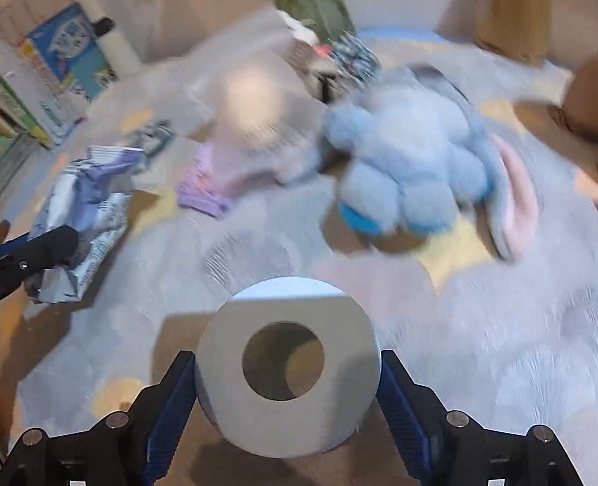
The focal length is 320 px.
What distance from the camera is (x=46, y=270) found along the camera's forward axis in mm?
141

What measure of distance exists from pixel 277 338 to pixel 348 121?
0.108 metres

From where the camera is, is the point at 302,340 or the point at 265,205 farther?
the point at 265,205

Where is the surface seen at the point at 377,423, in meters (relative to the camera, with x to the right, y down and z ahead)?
(0.031, 0.069, 0.106)

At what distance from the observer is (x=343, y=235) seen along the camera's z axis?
0.526ft

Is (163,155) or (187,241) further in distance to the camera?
(163,155)

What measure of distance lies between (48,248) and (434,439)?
0.194m

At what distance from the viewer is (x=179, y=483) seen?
0.339 ft

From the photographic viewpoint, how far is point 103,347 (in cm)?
15.3

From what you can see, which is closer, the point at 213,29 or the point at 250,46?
the point at 250,46

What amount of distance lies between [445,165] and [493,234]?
0.041 meters

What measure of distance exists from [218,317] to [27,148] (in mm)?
539

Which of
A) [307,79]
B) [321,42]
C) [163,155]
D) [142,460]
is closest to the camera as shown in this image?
[142,460]

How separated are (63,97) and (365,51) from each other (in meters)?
0.484

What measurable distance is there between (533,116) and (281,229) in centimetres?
21.8

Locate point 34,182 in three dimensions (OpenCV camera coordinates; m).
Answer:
(-0.397, -0.105, 0.349)

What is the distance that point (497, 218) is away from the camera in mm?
130

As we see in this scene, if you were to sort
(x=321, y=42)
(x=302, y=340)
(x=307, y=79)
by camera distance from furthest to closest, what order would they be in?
(x=321, y=42) > (x=307, y=79) > (x=302, y=340)

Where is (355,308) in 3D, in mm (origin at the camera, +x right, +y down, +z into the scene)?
(20, 22, 106)

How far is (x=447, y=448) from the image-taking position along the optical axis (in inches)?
2.35

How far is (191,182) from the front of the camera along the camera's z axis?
0.614ft

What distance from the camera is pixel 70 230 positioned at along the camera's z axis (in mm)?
148

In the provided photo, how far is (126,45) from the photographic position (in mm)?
389
